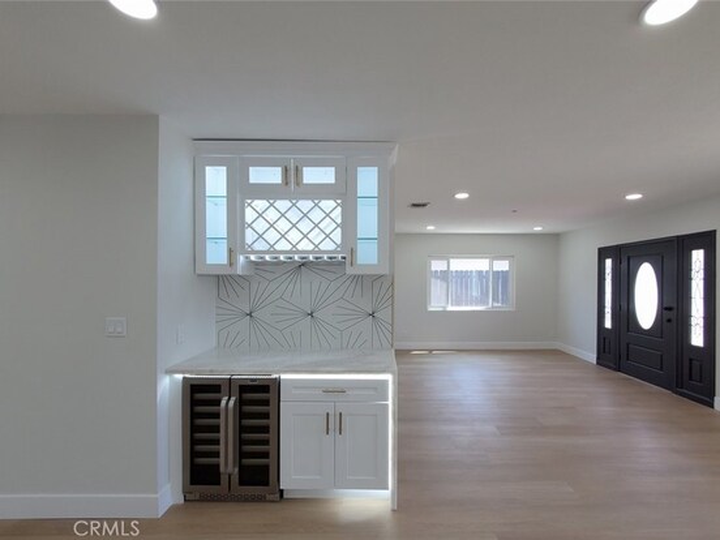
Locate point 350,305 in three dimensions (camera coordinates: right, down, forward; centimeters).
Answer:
(-7, 28, 329)

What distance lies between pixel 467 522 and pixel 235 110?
2789 millimetres

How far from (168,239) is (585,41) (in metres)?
2.46

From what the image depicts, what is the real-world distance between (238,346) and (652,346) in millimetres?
5641

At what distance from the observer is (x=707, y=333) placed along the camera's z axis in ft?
15.6

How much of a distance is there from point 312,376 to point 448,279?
6409 mm

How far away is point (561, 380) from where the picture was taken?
597cm

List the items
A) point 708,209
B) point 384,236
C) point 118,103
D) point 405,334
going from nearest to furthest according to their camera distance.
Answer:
point 118,103
point 384,236
point 708,209
point 405,334

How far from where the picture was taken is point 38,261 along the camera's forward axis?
102 inches

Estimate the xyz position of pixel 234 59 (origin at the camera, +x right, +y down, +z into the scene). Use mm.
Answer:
(-554, -931, 1876)

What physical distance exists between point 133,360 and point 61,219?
0.95 m

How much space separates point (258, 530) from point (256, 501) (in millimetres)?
293

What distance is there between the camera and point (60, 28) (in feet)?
5.55

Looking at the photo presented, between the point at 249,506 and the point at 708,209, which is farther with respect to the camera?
the point at 708,209

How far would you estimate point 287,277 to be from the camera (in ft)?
10.9

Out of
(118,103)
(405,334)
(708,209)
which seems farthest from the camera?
(405,334)

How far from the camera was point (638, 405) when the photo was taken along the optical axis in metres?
4.81

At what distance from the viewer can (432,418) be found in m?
4.40

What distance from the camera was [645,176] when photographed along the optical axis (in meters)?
3.73

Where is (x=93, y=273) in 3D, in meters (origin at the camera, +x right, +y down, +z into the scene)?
(-1.60, 0.02, 2.59)

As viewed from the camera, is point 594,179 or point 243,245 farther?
point 594,179

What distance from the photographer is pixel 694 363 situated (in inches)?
196
